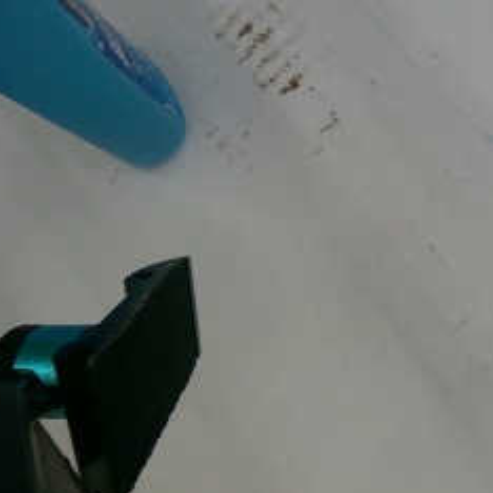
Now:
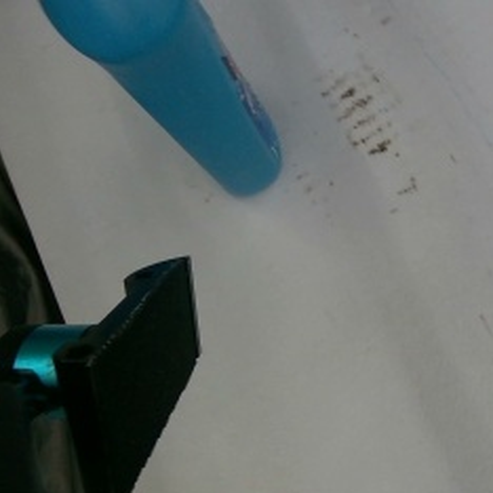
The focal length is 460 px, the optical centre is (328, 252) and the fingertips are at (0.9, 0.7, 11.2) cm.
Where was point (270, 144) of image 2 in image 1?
[167, 103]
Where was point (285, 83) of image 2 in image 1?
[173, 30]
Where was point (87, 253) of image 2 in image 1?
out of view
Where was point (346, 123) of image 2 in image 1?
[249, 63]
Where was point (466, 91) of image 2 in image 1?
[374, 4]
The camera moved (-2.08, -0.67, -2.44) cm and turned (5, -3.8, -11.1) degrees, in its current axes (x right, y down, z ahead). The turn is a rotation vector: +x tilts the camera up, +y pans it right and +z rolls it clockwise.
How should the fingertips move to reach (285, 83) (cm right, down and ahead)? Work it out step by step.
Same point in image 1: (173, 30)
Lens distortion: small
Corrected for the turn = (173, 30) rotated by (-5, 3.8, 11.1) degrees = (250, 60)
Disparity in x = 250 - 285 = -35 px
Pixels from centre = 250 - 328 = -78 px
Depth = (focal length × move right - pixels from centre × move ahead) / disparity = (460 × (-2.08) - (-78) × (-2.44)) / (-35) = (-956.8 - 190.32) / (-35) = -1147.12 / (-35) = 32.8 cm
Right of the camera = (x - centre x) × depth / focal length = (285 - 328) × 32.8 / 460 = -3.1 cm
Down from the camera = (y - centre y) × depth / focal length = (83 - 252) × 32.8 / 460 = -12.1 cm
From the fingertips = (right, down, depth) - fingertips = (-3.1, -12.1, 32.8) - (0.9, 0.7, 11.2) = (-4.0, -12.8, 21.6) cm
Would the fingertips close on that exact spot? no
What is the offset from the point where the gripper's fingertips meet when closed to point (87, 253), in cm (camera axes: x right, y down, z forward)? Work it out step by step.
Same point in image 1: out of view, so can't triangulate
Depth by eye ≈ 31.2 cm
Right of the camera ≈ -16.5 cm
Down from the camera ≈ 0.1 cm
From the fingertips = (right, down, depth) - fingertips = (-16.5, 0.1, 31.2) - (0.9, 0.7, 11.2) = (-17.4, -0.6, 20.0) cm
Would the fingertips close on that exact spot? no
